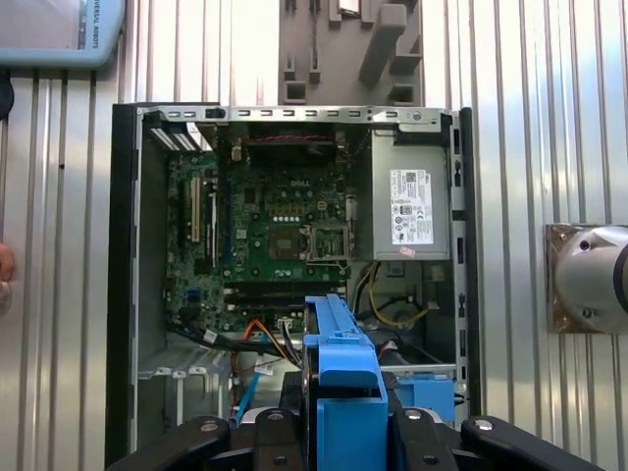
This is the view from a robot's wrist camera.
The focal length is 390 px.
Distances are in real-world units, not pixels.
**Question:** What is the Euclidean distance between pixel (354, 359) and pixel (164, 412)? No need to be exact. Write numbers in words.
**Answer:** Forty-nine centimetres.

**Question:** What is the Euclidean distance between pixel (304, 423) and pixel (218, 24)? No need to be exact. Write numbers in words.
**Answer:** Sixty centimetres.

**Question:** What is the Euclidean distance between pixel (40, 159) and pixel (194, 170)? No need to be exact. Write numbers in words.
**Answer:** Twenty-two centimetres.

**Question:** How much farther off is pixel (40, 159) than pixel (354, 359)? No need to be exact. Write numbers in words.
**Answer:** Forty-two centimetres.

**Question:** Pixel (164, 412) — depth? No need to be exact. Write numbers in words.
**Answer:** Fifty-two centimetres.

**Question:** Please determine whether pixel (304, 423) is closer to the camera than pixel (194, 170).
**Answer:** Yes.

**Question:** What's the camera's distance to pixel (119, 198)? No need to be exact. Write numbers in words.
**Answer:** Thirty-seven centimetres.

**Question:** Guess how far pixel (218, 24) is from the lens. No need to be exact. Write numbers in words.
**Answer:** Fifty-seven centimetres.

